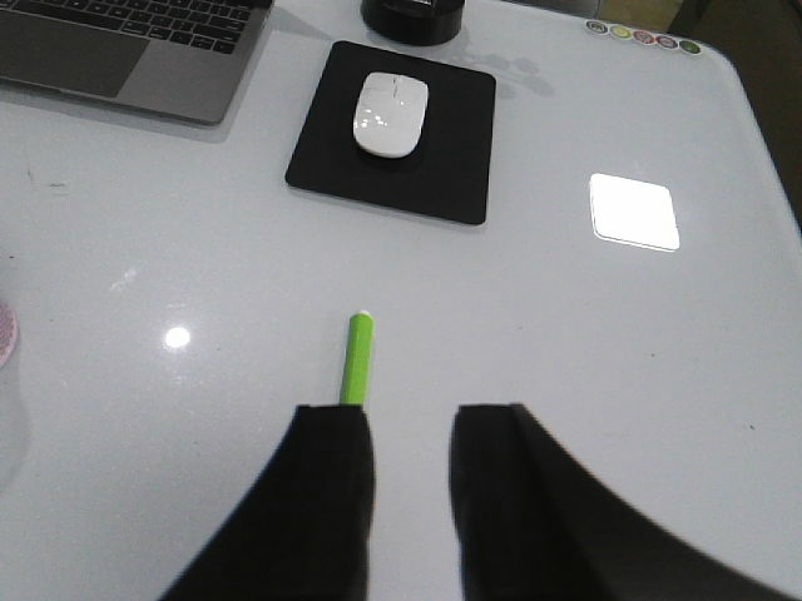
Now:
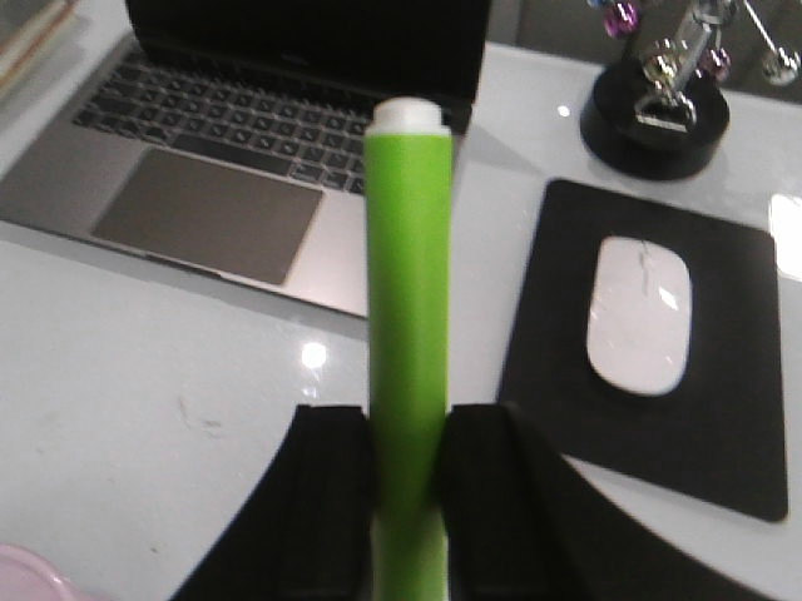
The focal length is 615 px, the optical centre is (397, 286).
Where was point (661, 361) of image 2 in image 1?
[403, 136]
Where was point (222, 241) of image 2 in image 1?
[61, 69]
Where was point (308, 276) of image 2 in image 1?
[136, 92]
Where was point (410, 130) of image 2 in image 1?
out of view
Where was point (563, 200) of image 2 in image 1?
[343, 52]
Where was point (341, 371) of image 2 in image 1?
[166, 153]
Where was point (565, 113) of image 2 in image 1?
[351, 3]
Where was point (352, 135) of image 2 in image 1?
[175, 6]
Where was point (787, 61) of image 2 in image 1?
out of view
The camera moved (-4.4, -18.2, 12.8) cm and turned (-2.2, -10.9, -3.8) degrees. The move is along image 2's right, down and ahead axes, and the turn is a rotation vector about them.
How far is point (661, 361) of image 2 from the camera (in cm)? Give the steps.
Same point in image 1: (403, 136)
Lens distortion: small
Without the rotation = (403, 136) rotated by (2.2, 10.9, 3.8) degrees = (533, 112)
Parallax in y = 112 − 361 = -249 px
Pixels from centre = 112 − 286 = -174 px
Depth = (focal length × move down − pixels from centre × move ahead) / parallax = (615 × (-18.2) − (-174) × 12.8) / (-249) = (-11193 − (-2227.2)) / (-249) = -8965.8 / (-249) = 36.0 cm
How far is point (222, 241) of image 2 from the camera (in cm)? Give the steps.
Same point in image 1: (61, 69)
Lens distortion: small
Without the rotation = (61, 69) rotated by (2.2, 10.9, 3.8) degrees = (211, 43)
Parallax in y = 43 − 241 = -198 px
Pixels from centre = 43 − 286 = -243 px
Depth = (focal length × move down − pixels from centre × move ahead) / parallax = (615 × (-18.2) − (-243) × 12.8) / (-198) = (-11193 − (-3110.4)) / (-198) = -8082.6 / (-198) = 40.8 cm
